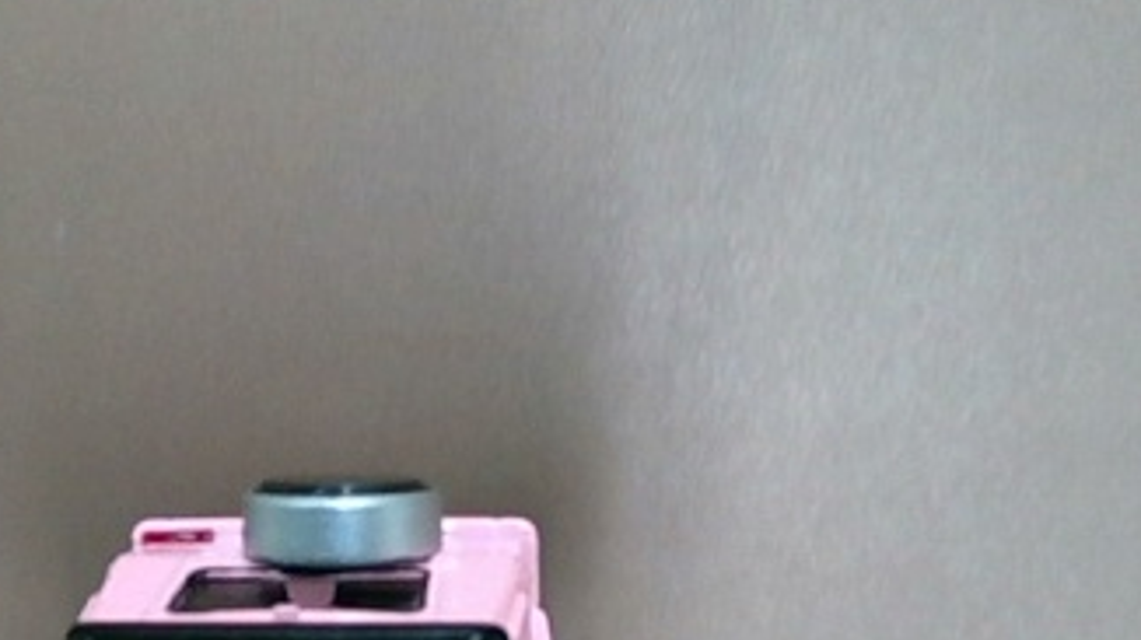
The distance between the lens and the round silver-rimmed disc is 5 inches.
